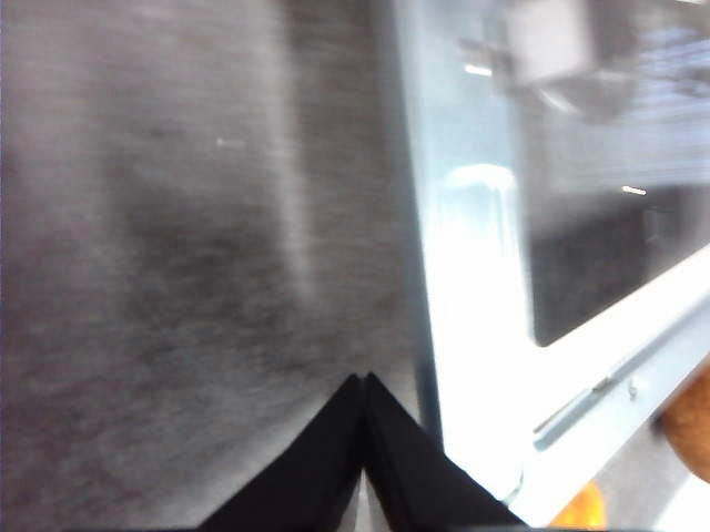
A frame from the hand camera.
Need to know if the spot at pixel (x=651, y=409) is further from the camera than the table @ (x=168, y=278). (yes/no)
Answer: yes
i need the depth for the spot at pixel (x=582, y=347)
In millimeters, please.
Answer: 141 mm
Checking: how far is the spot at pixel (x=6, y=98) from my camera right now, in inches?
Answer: 3.2 in
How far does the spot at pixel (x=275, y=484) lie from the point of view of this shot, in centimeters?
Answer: 7.7 cm
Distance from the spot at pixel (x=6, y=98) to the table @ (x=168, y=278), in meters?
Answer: 0.040 m
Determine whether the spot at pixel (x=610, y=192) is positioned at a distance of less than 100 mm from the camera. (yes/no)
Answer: no
